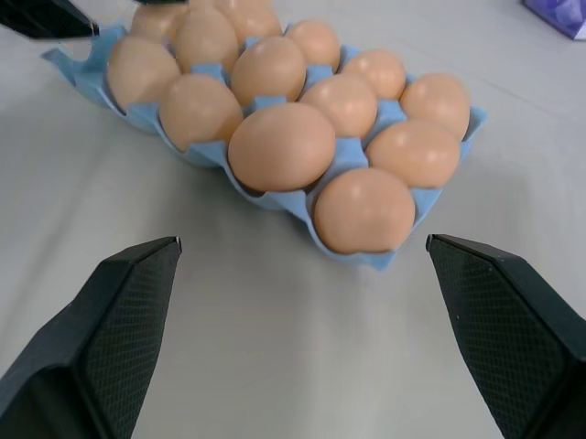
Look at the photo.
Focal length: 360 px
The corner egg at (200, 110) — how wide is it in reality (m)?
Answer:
0.038 m
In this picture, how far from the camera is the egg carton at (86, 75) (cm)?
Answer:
19.7 cm
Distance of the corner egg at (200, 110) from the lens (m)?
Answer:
0.168 m
